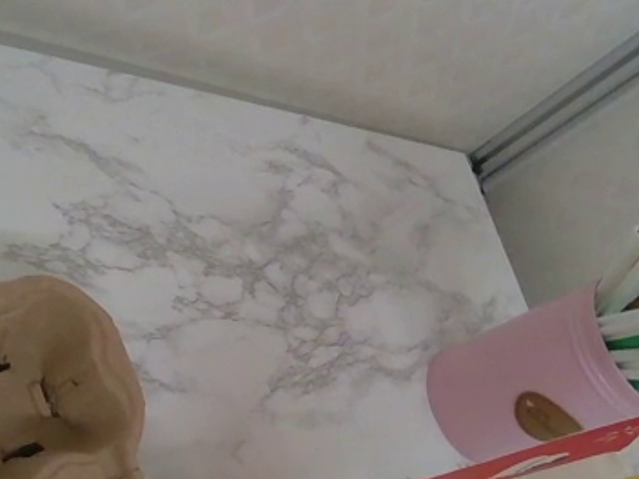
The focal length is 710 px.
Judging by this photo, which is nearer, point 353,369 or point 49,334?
point 49,334

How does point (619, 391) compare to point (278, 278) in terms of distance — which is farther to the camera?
point (278, 278)

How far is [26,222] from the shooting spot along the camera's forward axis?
17.04 inches

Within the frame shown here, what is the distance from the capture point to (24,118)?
1.544ft

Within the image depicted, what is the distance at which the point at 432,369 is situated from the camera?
616 millimetres

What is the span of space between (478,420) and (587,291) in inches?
5.12

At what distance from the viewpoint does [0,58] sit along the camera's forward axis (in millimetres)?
483

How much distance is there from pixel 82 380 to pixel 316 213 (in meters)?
0.315

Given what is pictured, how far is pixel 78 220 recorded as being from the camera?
45.9cm

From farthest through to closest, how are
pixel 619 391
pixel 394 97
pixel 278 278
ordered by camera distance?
pixel 394 97, pixel 278 278, pixel 619 391

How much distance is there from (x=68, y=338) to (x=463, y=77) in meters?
0.529

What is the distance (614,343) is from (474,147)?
0.441 m

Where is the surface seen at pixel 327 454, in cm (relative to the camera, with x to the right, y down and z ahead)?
(0.5, 15.3, 49.9)

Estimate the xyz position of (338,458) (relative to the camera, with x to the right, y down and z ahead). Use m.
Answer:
(0.013, 0.157, 0.504)

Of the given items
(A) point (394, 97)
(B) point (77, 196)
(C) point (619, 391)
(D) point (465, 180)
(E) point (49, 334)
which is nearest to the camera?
(E) point (49, 334)

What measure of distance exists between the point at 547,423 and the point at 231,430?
24.1 cm

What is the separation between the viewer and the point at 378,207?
2.256 ft

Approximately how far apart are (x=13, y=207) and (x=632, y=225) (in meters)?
0.629

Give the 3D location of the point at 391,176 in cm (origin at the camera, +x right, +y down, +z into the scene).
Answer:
(7.0, -6.2, 72.8)

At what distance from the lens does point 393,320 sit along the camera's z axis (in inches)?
24.43

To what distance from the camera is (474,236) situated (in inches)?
30.64

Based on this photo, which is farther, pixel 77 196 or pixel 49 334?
pixel 77 196

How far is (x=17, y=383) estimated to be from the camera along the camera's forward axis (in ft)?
1.149
